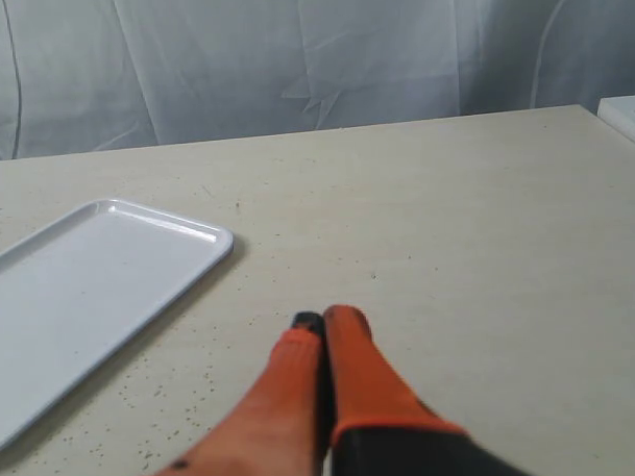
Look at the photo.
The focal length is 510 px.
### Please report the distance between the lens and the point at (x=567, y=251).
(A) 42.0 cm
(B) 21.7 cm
(A) 42.0 cm

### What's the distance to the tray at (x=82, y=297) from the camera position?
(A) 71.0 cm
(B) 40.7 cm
(B) 40.7 cm

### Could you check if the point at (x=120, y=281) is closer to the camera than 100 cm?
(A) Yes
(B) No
(A) Yes

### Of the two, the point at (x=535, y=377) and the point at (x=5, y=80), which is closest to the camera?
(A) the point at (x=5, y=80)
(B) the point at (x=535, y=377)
(B) the point at (x=535, y=377)

